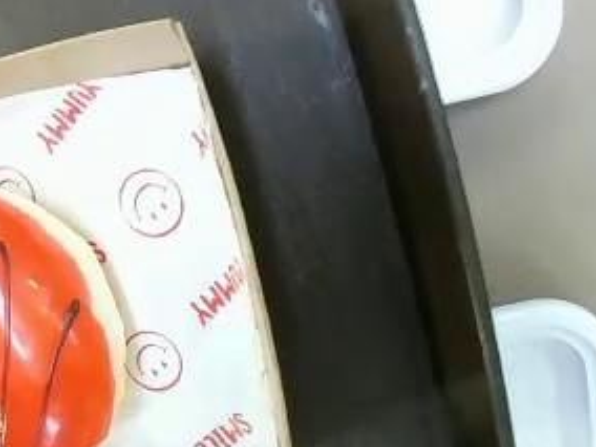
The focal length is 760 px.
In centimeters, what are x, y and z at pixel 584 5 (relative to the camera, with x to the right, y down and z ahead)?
(14.5, -11.0, 35.4)

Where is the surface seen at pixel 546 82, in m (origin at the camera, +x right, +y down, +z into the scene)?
(0.126, -0.071, 0.367)

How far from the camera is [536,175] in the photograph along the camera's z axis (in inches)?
14.89

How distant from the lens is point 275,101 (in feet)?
0.605

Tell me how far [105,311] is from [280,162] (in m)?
0.057

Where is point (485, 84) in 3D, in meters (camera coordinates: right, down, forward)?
(0.088, -0.065, 0.345)

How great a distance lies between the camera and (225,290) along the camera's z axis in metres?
0.182

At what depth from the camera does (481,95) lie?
34.7cm

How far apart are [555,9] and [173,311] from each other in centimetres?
24.3

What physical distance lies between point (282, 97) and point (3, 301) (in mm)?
83

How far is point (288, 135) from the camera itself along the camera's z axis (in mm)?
186

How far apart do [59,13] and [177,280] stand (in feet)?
0.254

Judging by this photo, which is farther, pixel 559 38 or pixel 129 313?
pixel 559 38

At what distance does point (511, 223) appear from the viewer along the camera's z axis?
387mm

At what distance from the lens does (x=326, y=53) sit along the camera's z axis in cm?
18.0

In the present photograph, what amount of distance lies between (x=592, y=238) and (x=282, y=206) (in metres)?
0.249

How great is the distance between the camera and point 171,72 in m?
0.173

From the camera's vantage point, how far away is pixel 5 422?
0.174 m

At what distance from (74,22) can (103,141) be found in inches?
1.44
